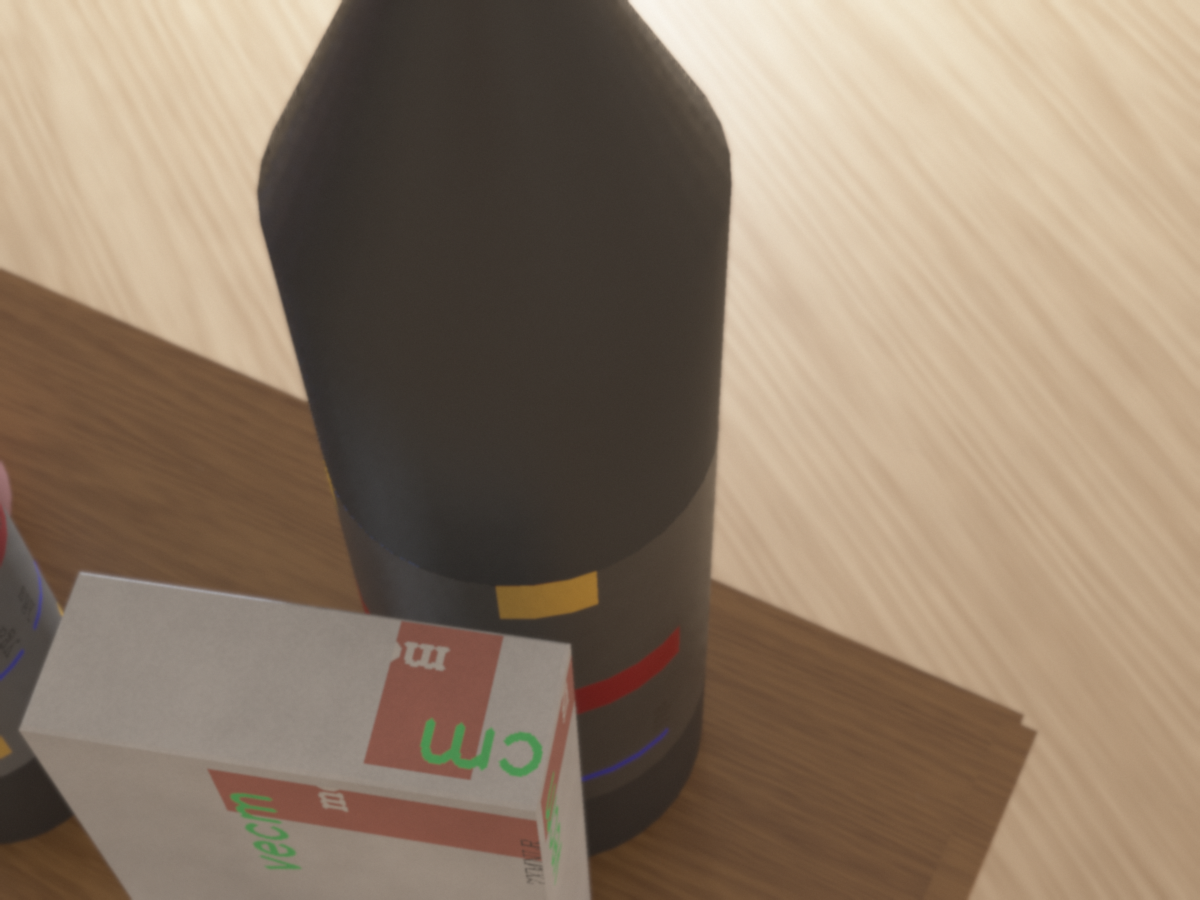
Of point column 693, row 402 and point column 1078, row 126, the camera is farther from point column 1078, row 126.
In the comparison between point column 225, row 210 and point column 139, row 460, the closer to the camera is point column 139, row 460.
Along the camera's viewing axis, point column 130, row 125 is 1.35 metres out.
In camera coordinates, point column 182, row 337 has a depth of 1.24 metres.
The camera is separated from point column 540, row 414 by 0.33 metres.
